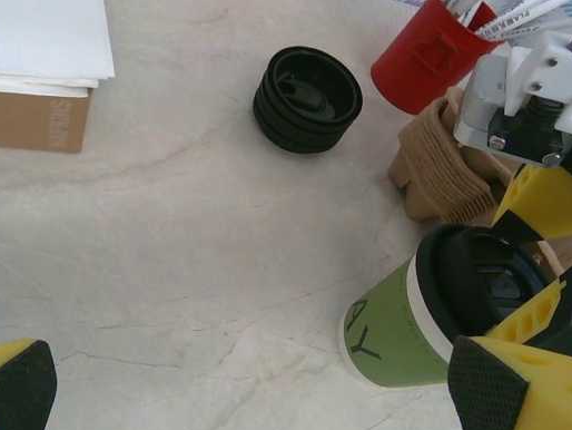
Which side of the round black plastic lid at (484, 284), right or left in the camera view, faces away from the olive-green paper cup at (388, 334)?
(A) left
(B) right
B
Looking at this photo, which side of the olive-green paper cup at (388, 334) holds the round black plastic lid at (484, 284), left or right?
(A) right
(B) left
A
